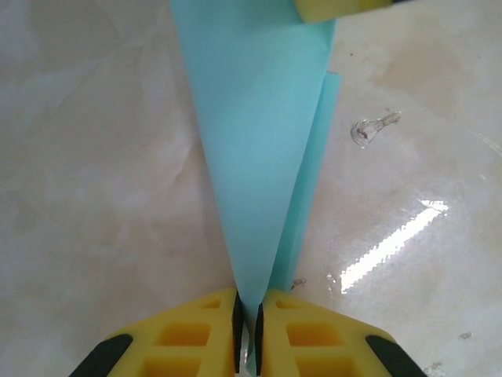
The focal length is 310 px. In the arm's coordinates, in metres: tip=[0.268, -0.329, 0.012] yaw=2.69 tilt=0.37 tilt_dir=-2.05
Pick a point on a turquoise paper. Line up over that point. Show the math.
Turquoise paper: at (256, 62)
Going straight down, the gripper lands at: (248, 303)
Error right in the image ≈ 0.002 m
Error up in the image ≈ 0.068 m
Image right, in the arm's axes = (cos(yaw), sin(yaw)) = (cos(2.69), sin(2.69)) = (-0.900, 0.436)
Image up, in the arm's axes = (-sin(yaw), cos(yaw)) = (-0.436, -0.900)
Move = error right × image right + error up × image up = 0.002 × (-0.900, 0.436) + 0.068 × (-0.436, -0.900) = (-0.031, -0.060) m
Goal = tip + move = (0.268, -0.329) + (-0.031, -0.060) = (0.237, -0.389) m
Distance to move = √((-0.031)² + (-0.060)²) = 0.068 m
Lined up to begin with (within 0.02 m)? 0.068 ≥ 0.02, so no
